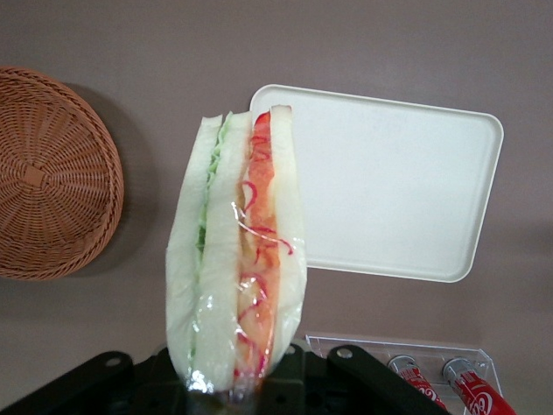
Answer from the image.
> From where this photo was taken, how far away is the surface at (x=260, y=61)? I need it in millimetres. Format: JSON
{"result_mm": 494}
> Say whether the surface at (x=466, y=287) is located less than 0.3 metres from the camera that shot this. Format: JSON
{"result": false}
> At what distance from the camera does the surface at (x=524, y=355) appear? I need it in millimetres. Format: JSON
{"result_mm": 577}
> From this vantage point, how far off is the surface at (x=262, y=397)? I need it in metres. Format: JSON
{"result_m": 0.086}
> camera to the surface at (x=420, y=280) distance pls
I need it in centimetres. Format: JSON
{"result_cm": 55.4}
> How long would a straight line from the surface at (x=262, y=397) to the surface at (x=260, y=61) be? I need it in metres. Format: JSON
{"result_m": 0.484}
